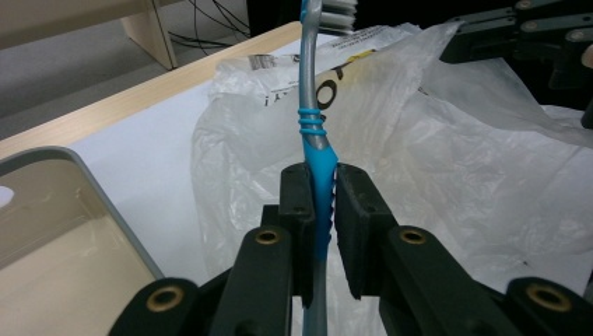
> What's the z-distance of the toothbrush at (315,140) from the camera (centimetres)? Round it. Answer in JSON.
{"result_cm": 9}
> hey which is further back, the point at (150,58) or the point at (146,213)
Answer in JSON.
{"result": "point at (150,58)"}
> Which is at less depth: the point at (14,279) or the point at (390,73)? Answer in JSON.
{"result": "point at (390,73)"}
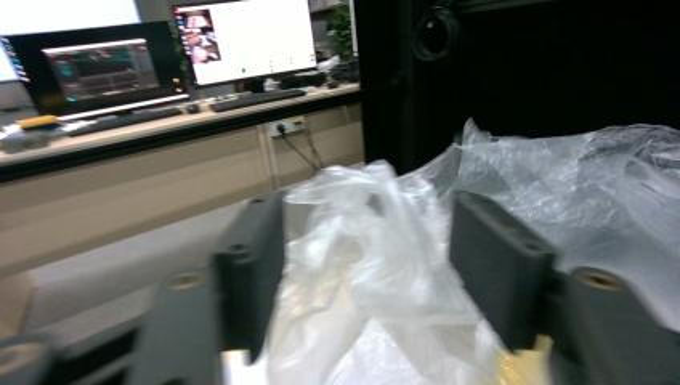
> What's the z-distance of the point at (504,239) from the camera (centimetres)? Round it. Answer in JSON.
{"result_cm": 8}
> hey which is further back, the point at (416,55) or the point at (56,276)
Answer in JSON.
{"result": "point at (56,276)"}
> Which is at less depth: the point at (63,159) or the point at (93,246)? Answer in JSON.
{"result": "point at (63,159)"}
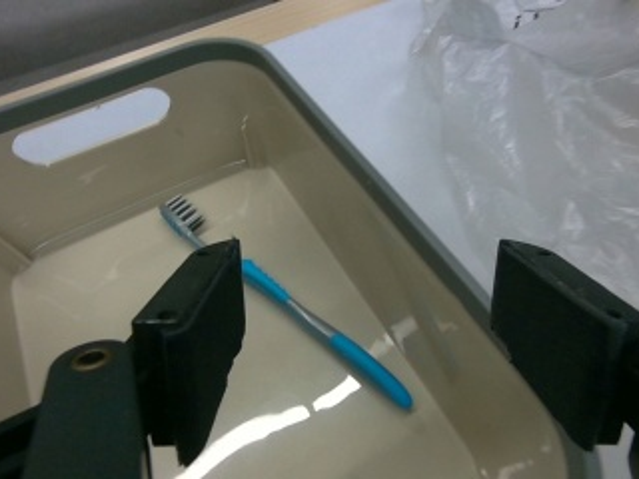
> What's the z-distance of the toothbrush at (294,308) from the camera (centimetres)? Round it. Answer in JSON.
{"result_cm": 23}
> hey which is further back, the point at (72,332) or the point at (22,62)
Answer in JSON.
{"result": "point at (22,62)"}
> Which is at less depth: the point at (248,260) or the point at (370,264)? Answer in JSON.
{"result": "point at (370,264)"}
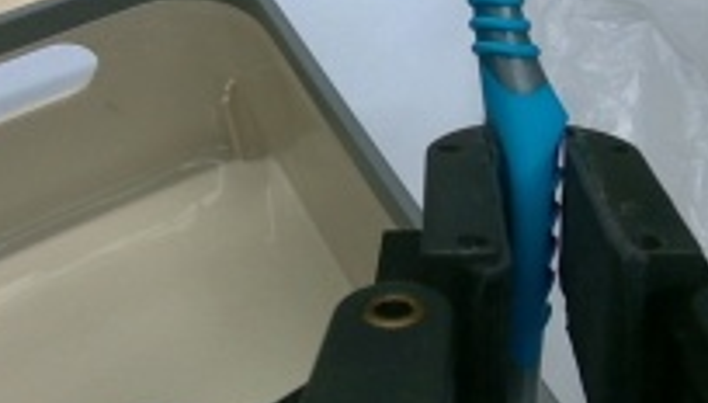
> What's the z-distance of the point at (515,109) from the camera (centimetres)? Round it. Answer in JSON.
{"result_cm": 9}
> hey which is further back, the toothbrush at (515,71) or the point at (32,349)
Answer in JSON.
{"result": "point at (32,349)"}
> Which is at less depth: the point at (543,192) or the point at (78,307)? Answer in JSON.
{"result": "point at (543,192)"}
